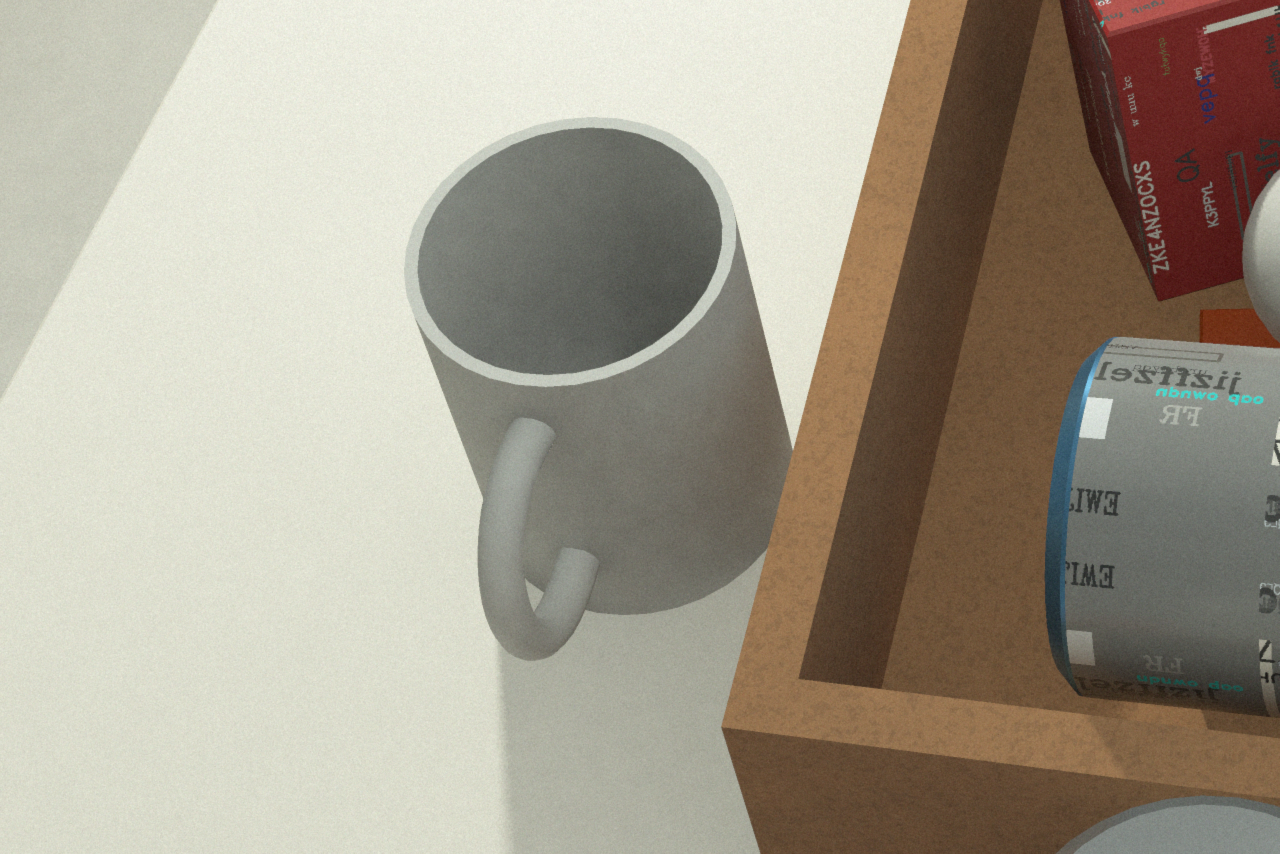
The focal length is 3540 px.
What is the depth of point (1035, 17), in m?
0.884
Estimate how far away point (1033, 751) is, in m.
0.688
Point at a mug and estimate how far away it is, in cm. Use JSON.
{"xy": [625, 438], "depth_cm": 75.6}
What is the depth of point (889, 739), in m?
0.695
